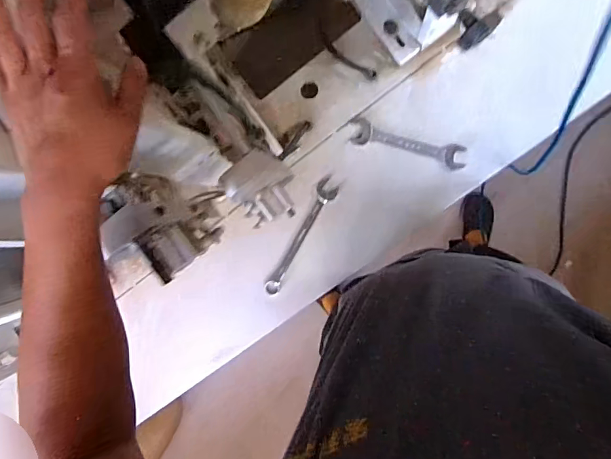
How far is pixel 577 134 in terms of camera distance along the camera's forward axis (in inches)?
52.82

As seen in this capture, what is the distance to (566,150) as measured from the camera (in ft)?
4.521

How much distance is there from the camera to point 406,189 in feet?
3.020

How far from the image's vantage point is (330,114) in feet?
3.021

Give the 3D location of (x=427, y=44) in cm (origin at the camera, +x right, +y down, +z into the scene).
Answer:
(23.5, -35.8, 85.2)

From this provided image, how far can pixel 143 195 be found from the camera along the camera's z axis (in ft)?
1.699

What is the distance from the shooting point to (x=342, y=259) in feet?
3.110

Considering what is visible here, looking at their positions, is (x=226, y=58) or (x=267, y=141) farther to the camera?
(x=226, y=58)

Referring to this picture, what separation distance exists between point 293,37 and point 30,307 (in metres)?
0.853

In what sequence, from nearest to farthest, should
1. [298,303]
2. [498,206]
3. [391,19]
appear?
[391,19] < [298,303] < [498,206]

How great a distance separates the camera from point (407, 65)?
0.885 m

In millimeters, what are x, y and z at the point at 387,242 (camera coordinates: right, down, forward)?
(175, 29, 942)

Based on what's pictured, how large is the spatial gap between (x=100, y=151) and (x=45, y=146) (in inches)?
1.49

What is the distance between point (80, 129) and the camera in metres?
0.337

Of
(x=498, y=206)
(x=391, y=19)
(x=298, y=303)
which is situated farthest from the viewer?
(x=498, y=206)

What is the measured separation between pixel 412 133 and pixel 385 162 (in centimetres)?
8.1

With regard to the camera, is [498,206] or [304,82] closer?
[304,82]

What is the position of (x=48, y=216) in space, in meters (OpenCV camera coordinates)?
(-0.197, -0.010, 0.339)

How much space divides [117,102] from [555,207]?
1437 millimetres

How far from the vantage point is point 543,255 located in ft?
4.815

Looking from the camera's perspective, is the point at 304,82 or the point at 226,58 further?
the point at 226,58

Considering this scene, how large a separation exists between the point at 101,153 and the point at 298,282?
65.3 cm

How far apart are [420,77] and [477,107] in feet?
0.435
